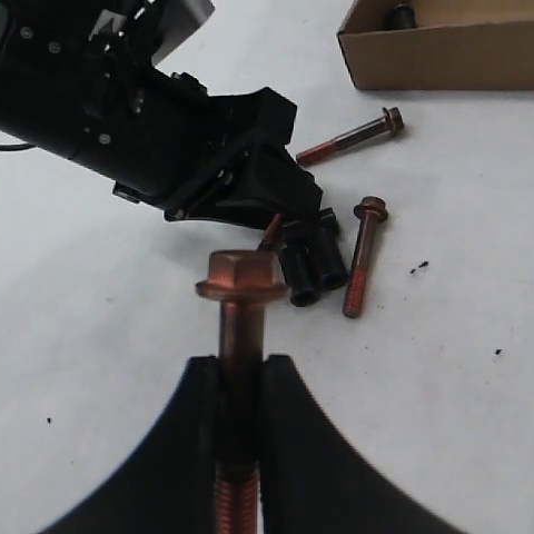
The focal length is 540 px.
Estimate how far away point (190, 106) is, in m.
0.28
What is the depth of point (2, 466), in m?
0.35
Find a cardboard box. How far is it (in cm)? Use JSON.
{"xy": [528, 45], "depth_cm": 31.8}
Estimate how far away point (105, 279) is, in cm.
40.8
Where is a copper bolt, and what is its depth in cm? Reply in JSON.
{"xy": [371, 211], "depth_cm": 32.9}
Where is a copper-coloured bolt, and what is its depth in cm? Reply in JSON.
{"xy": [241, 280], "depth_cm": 10.7}
